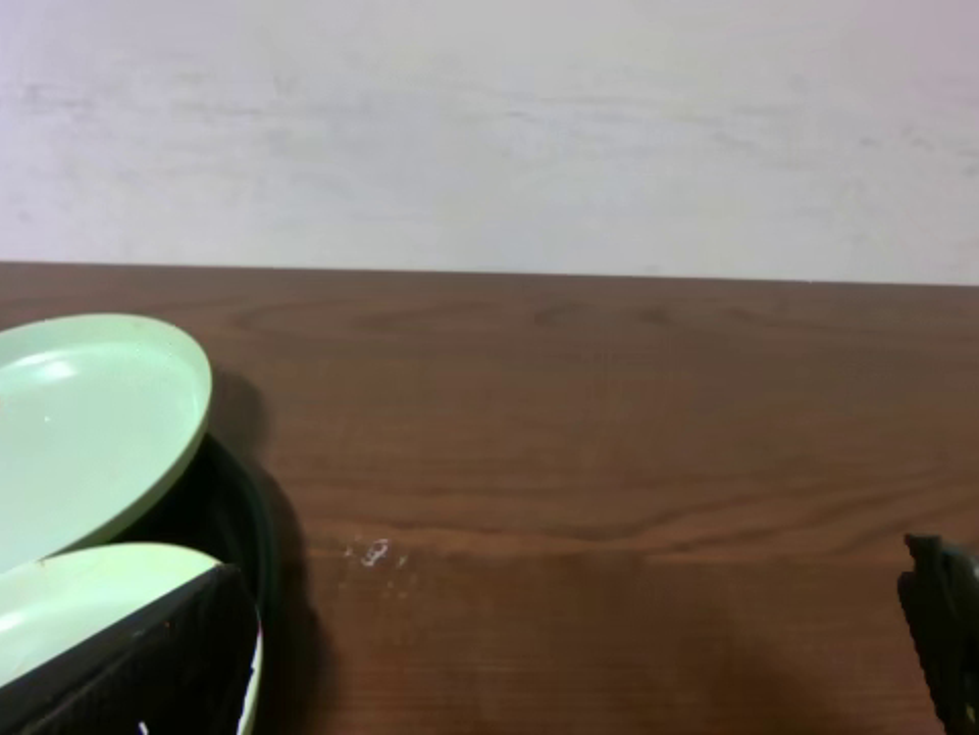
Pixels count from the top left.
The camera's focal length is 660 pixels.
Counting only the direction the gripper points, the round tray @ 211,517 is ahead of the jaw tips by 0.196 metres.
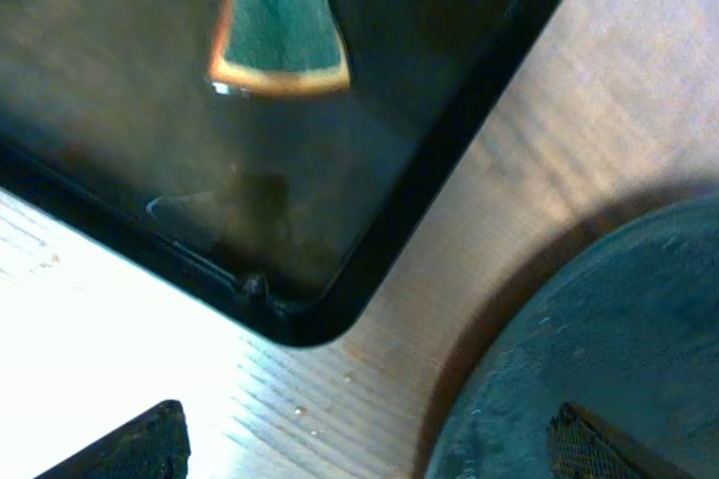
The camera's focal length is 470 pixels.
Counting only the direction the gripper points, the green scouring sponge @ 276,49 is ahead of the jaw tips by 0.120 metres.
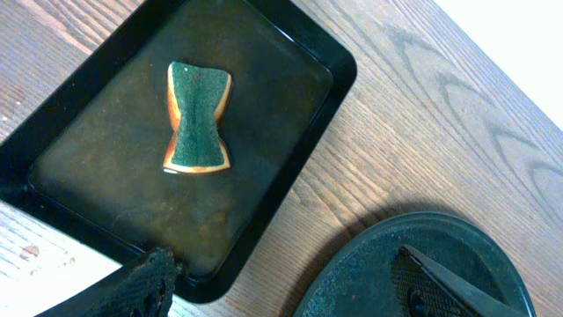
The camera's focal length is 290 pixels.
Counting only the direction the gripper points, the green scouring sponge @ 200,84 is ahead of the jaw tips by 0.175 metres.
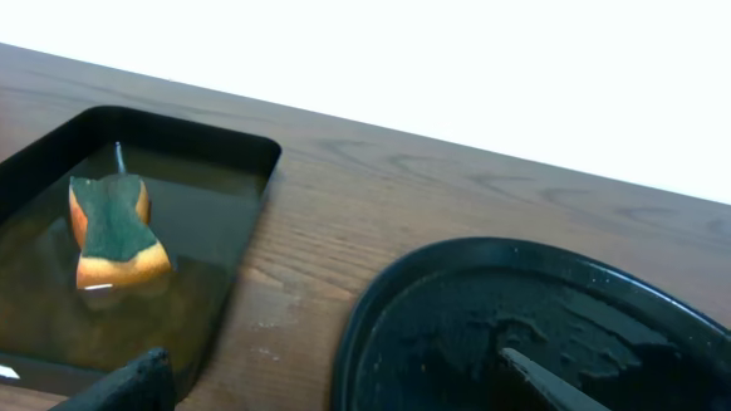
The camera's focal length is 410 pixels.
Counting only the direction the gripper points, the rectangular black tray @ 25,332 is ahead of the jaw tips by 0.111 metres.
